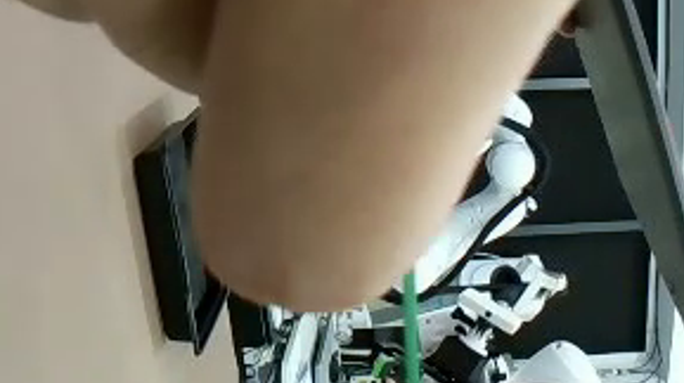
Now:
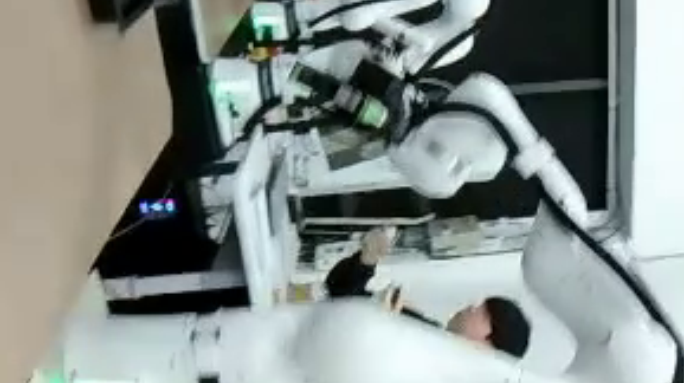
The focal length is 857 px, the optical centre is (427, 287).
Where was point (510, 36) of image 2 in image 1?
[554, 174]
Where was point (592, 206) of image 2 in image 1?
[630, 348]
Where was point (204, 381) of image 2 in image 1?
out of view
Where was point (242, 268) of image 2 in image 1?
out of view
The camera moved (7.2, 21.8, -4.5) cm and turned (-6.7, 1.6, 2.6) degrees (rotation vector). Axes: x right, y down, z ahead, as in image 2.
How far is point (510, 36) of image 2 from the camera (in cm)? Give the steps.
In image 1: (554, 174)
Lens distortion: too large to triangulate
Depth ≈ 495.4 cm
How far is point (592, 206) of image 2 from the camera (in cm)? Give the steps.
In image 1: (630, 348)
Lens distortion: small
Without the rotation = (630, 348) rotated by (6.7, -1.6, -2.6) degrees = (605, 239)
Shift in y = 239 - 206 = 33 px
Pixels from centre = 239 - 287 = -48 px
Depth = (focal length * move down - pixels from centre * move ahead) / shift = (857 * 21.8 - (-48) * (-4.5)) / 33 = (18682.6 - 216) / 33 = 18466.6 / 33 = 559.6 cm
